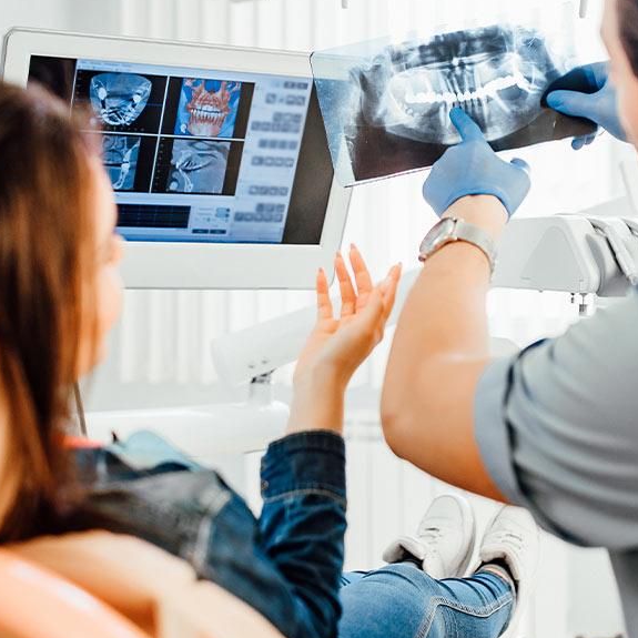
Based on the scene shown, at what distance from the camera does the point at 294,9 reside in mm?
2629

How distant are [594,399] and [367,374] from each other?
198 centimetres

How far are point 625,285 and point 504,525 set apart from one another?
671 millimetres

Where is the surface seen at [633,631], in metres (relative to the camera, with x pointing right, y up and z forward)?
(0.25, -0.25, 0.76)

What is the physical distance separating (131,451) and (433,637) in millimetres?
440

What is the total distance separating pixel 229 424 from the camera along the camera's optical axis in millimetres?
1506

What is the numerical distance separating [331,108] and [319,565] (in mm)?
613

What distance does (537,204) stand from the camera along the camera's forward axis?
2554 millimetres

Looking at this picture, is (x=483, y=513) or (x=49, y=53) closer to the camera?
(x=49, y=53)

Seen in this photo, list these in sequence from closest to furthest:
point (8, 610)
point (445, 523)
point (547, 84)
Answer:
point (8, 610) < point (547, 84) < point (445, 523)

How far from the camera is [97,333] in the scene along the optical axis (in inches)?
29.6

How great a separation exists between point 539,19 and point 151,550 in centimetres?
83

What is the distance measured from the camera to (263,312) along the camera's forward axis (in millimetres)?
2661

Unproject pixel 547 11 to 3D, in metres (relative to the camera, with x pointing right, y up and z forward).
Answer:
(0.28, 0.38, 1.16)

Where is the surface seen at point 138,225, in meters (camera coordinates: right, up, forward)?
(-0.28, 0.14, 1.48)

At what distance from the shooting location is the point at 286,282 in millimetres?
1595

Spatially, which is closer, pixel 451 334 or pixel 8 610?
pixel 8 610

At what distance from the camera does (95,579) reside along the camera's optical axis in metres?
0.60

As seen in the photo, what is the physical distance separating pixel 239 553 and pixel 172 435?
0.71 metres

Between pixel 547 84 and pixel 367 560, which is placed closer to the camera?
pixel 547 84

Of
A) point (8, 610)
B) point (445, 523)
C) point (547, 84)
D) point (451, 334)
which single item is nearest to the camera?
point (8, 610)

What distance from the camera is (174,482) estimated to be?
769 millimetres

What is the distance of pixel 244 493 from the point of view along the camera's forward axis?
109 inches
